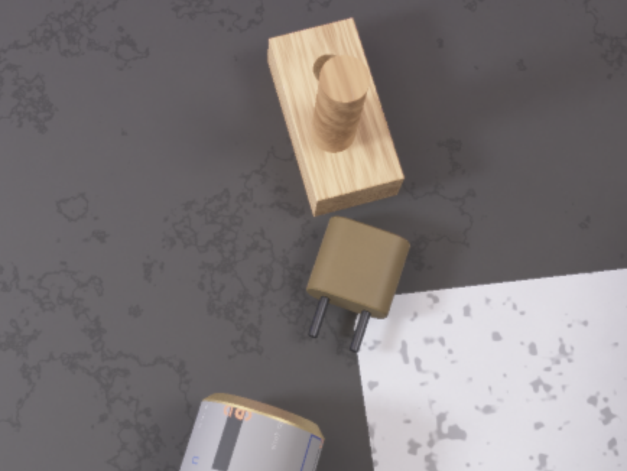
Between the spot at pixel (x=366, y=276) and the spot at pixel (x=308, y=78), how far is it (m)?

0.093

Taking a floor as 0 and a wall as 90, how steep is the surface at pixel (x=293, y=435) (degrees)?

32

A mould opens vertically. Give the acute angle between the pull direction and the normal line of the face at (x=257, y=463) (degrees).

7

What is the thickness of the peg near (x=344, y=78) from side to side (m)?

0.020

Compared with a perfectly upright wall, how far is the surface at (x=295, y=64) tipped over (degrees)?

90

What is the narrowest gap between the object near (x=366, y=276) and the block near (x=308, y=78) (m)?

0.006

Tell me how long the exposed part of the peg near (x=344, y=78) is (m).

0.068

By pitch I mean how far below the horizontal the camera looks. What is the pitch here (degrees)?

76

